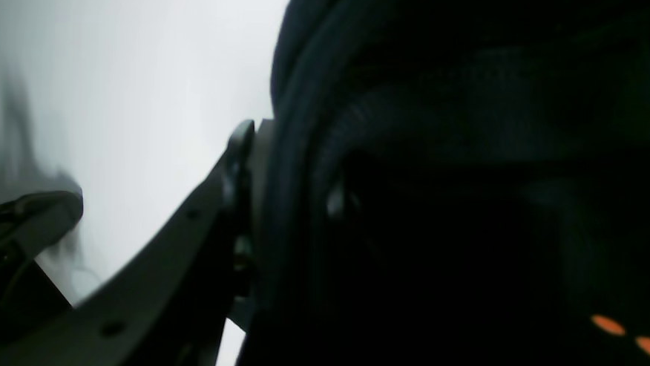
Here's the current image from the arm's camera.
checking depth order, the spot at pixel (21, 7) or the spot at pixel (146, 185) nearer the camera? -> the spot at pixel (146, 185)
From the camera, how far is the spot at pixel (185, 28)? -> 269 mm
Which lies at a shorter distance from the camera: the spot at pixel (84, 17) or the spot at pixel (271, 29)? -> the spot at pixel (271, 29)
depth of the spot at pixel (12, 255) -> 286 mm
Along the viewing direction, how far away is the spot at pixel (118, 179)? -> 304 mm
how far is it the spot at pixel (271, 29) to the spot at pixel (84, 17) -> 206 mm
